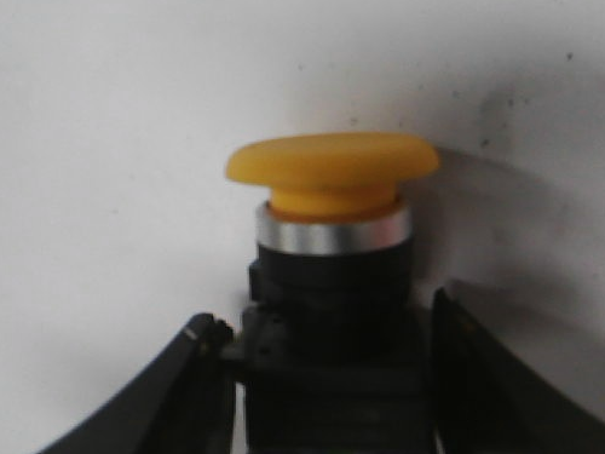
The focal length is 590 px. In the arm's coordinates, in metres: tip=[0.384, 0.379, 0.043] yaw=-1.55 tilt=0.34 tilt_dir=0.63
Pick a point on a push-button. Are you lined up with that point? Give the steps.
Push-button: at (332, 268)
Where the gripper would land: (333, 356)
Offset right in the picture ~ 0.002 m
Offset up in the picture ~ 0.021 m
Picture right, in the arm's axes = (cos(yaw), sin(yaw)) = (cos(-1.55), sin(-1.55)) = (0.021, -1.000)
Picture up, in the arm's axes = (-sin(yaw), cos(yaw)) = (1.000, 0.021)
Move = offset right * picture right + offset up * picture up = 0.002 * (0.021, -1.000) + 0.021 * (1.000, 0.021) = (0.021, -0.002) m
Goal = tip + move = (0.384, 0.379) + (0.021, -0.002) = (0.405, 0.377) m
Length of the move = sqrt(0.021**2 + (-0.002)**2) = 0.021 m
Lined up (within 0.02 m)? 0.021 >= 0.02, so no
